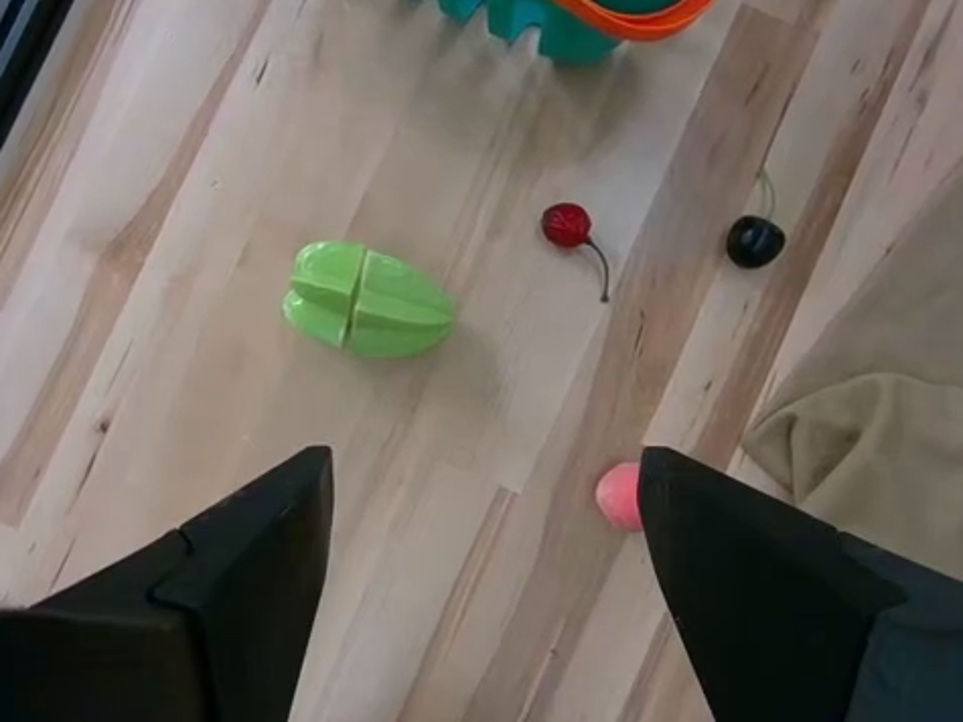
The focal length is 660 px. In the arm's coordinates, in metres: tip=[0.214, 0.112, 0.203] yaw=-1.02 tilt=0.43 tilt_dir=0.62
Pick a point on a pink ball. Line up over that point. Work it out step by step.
Pink ball: pixel (619, 485)
Going straight down, the gripper lands at: (476, 440)
Error right in the picture ≈ 0.067 m
Error up in the picture ≈ -0.020 m
Picture right, in the arm's axes = (cos(yaw), sin(yaw)) = (cos(-1.02), sin(-1.02)) = (0.523, -0.852)
Picture up, in the arm's axes = (-sin(yaw), cos(yaw)) = (0.852, 0.523)
Move = error right × picture right + error up × picture up = 0.067 × (0.523, -0.852) + (-0.020) × (0.852, 0.523) = (0.018, -0.068) m
Target = tip + move = (0.214, 0.112) + (0.018, -0.068) = (0.232, 0.044) m
Length of the move = √(0.018² + (-0.068)²) = 0.070 m
Lined up to begin with (within 0.02 m)? 0.070 ≥ 0.02, so no
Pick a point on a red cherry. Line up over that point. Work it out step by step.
Red cherry: pixel (564, 222)
Going straight down, the gripper lands at: (476, 440)
Error right in the picture ≈ 0.042 m
Error up in the picture ≈ 0.105 m
Picture right, in the arm's axes = (cos(yaw), sin(yaw)) = (cos(-1.02), sin(-1.02)) = (0.523, -0.852)
Picture up, in the arm's axes = (-sin(yaw), cos(yaw)) = (0.852, 0.523)
Move = error right × picture right + error up × picture up = 0.042 × (0.523, -0.852) + 0.105 × (0.852, 0.523) = (0.111, 0.019) m
Target = tip + move = (0.214, 0.112) + (0.111, 0.019) = (0.325, 0.131) m
Length of the move = √(0.111² + 0.019²) = 0.113 m
Lined up to begin with (within 0.02 m)? 0.113 ≥ 0.02, so no
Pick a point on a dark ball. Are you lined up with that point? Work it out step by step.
Dark ball: pixel (757, 240)
Going straight down, the gripper lands at: (476, 440)
Error right in the picture ≈ 0.134 m
Error up in the picture ≈ 0.095 m
Picture right, in the arm's axes = (cos(yaw), sin(yaw)) = (cos(-1.02), sin(-1.02)) = (0.523, -0.852)
Picture up, in the arm's axes = (-sin(yaw), cos(yaw)) = (0.852, 0.523)
Move = error right × picture right + error up × picture up = 0.134 × (0.523, -0.852) + 0.095 × (0.852, 0.523) = (0.151, -0.064) m
Target = tip + move = (0.214, 0.112) + (0.151, -0.064) = (0.365, 0.048) m
Length of the move = √(0.151² + (-0.064)²) = 0.164 m
Lined up (within 0.02 m)? 0.164 ≥ 0.02, so no
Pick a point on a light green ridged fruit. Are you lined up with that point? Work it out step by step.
Light green ridged fruit: pixel (365, 303)
Going straight down, the gripper lands at: (476, 440)
Error right in the picture ≈ -0.049 m
Error up in the picture ≈ 0.062 m
Picture right, in the arm's axes = (cos(yaw), sin(yaw)) = (cos(-1.02), sin(-1.02)) = (0.523, -0.852)
Picture up, in the arm's axes = (-sin(yaw), cos(yaw)) = (0.852, 0.523)
Move = error right × picture right + error up × picture up = -0.049 × (0.523, -0.852) + 0.062 × (0.852, 0.523) = (0.027, 0.074) m
Target = tip + move = (0.214, 0.112) + (0.027, 0.074) = (0.241, 0.186) m
Length of the move = √(0.027² + 0.074²) = 0.079 m
Lined up (within 0.02 m)? 0.079 ≥ 0.02, so no
